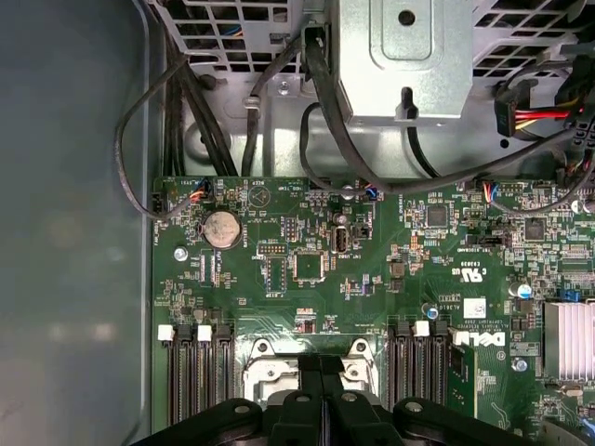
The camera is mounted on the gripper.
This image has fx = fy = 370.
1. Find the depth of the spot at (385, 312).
About 21.0 cm
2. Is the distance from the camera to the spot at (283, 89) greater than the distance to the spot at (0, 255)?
Yes
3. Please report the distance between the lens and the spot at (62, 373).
About 12.9 cm
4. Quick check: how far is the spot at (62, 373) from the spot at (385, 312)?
About 15.6 cm
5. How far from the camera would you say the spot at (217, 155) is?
About 21.9 cm
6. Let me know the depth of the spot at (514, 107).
About 17.3 cm
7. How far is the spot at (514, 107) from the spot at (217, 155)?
About 15.9 cm
